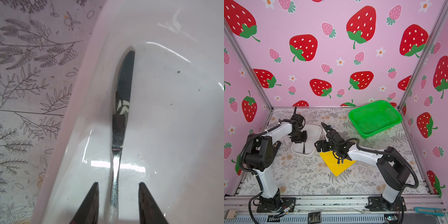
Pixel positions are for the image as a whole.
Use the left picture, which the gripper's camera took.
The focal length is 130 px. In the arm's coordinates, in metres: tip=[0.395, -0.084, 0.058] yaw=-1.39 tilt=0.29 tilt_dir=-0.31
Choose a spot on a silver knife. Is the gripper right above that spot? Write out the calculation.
Silver knife: at (121, 108)
Where the gripper would land: (112, 157)
Offset right in the picture ~ 0.009 m
Offset up in the picture ~ 0.051 m
Picture right, in the arm's axes = (cos(yaw), sin(yaw)) = (cos(-1.39), sin(-1.39)) = (0.180, -0.984)
Picture up, in the arm's axes = (-sin(yaw), cos(yaw)) = (0.984, 0.180)
Move = offset right * picture right + offset up * picture up = 0.009 * (0.180, -0.984) + 0.051 * (0.984, 0.180) = (0.052, 0.000) m
Goal = tip + move = (0.395, -0.084) + (0.052, 0.000) = (0.447, -0.084) m
Length of the move = sqrt(0.052**2 + 0.000**2) = 0.052 m
Lined up (within 0.02 m)? 0.052 >= 0.02, so no
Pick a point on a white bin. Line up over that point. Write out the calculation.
White bin: at (198, 29)
Where the gripper would land: (112, 157)
Offset right in the picture ~ 0.084 m
Offset up in the picture ~ 0.122 m
Picture right, in the arm's axes = (cos(yaw), sin(yaw)) = (cos(-1.39), sin(-1.39)) = (0.180, -0.984)
Picture up, in the arm's axes = (-sin(yaw), cos(yaw)) = (0.984, 0.180)
Move = offset right * picture right + offset up * picture up = 0.084 * (0.180, -0.984) + 0.122 * (0.984, 0.180) = (0.135, -0.061) m
Goal = tip + move = (0.395, -0.084) + (0.135, -0.061) = (0.530, -0.145) m
Length of the move = sqrt(0.135**2 + (-0.061)**2) = 0.148 m
Already lined up (within 0.02 m)? 0.148 >= 0.02, so no
